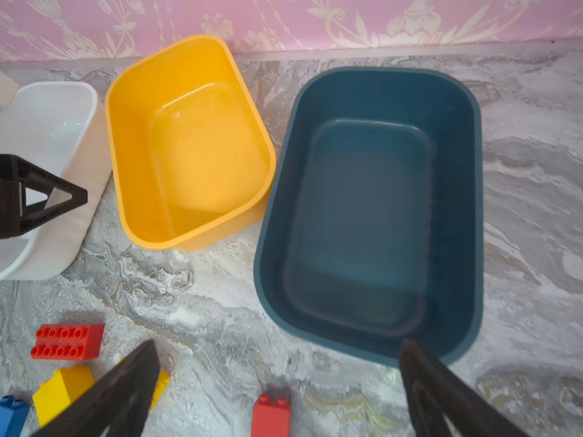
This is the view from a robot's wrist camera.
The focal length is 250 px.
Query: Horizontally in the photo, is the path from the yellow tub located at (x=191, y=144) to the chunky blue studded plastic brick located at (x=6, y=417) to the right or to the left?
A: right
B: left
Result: B
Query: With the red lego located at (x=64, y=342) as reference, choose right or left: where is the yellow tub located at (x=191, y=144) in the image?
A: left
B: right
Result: B
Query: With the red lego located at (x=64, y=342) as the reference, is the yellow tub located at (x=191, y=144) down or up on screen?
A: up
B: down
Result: A
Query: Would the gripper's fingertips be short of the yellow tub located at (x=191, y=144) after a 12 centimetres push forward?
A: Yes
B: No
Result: A
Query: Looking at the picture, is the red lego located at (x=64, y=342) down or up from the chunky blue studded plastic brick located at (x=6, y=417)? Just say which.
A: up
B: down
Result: A
